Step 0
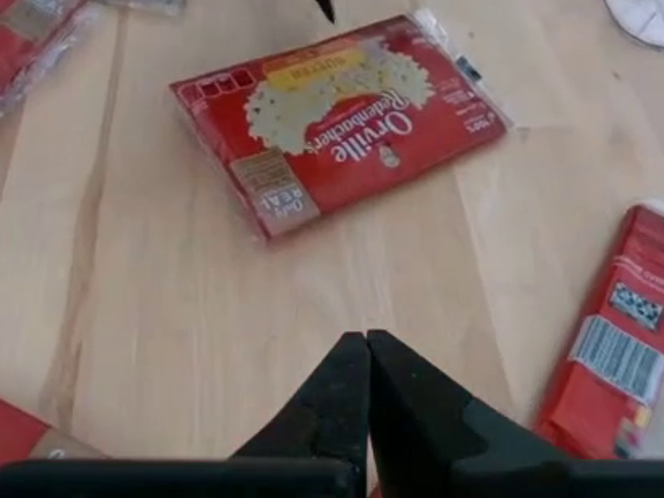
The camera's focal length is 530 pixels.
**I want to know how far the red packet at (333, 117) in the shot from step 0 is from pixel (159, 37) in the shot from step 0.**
12.3 centimeters

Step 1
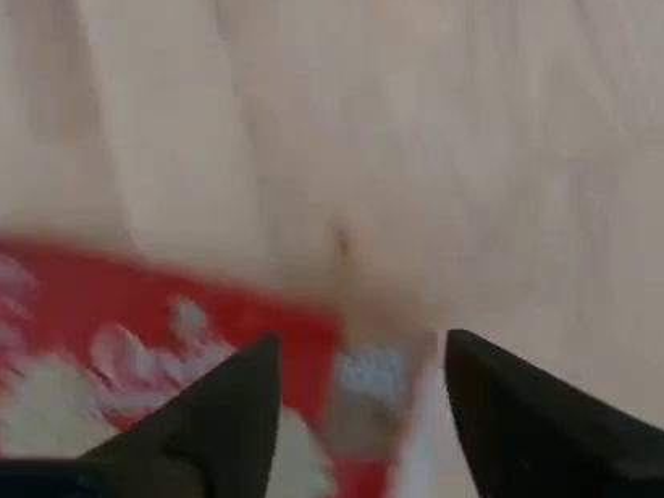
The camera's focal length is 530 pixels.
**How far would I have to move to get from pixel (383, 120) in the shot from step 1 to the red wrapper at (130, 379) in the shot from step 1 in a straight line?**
12.1 centimeters

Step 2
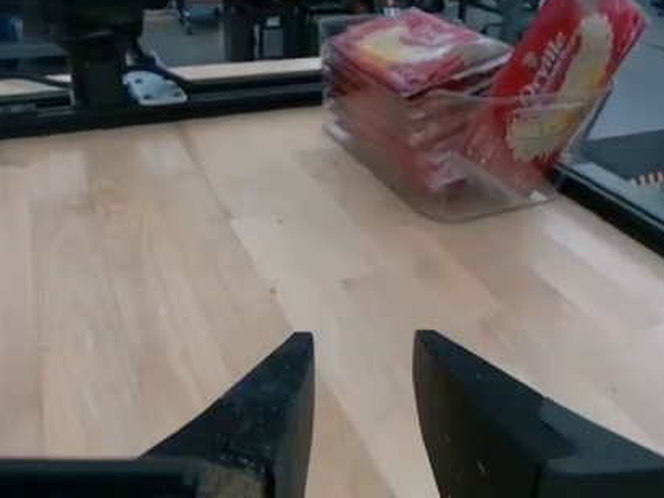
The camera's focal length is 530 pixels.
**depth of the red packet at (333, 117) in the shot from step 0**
27.8 centimeters

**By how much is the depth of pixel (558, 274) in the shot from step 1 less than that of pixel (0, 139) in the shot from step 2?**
30.6 centimeters

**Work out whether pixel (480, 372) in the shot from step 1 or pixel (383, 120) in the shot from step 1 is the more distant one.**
Pixel (383, 120) in the shot from step 1

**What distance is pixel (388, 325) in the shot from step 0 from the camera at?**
24.0 centimeters

